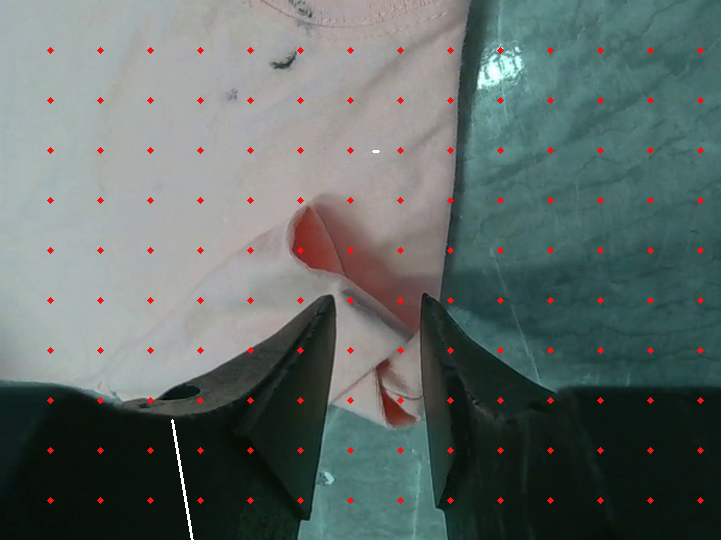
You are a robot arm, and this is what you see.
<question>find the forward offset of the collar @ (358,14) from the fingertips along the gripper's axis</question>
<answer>I'd say 0.065 metres.</answer>
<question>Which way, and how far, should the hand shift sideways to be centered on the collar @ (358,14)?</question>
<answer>About 0.006 metres left.</answer>
